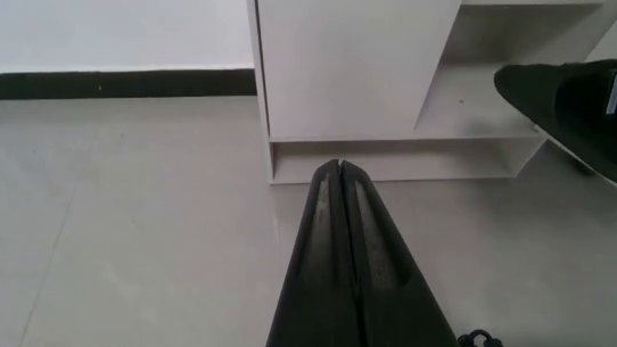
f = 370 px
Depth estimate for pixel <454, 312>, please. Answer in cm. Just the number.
56.2

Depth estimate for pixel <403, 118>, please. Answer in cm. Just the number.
56.5

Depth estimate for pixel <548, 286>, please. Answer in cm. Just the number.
59.9

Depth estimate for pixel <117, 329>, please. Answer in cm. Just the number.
52.6

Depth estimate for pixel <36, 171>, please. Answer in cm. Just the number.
68.5

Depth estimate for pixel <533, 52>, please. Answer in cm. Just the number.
61.9

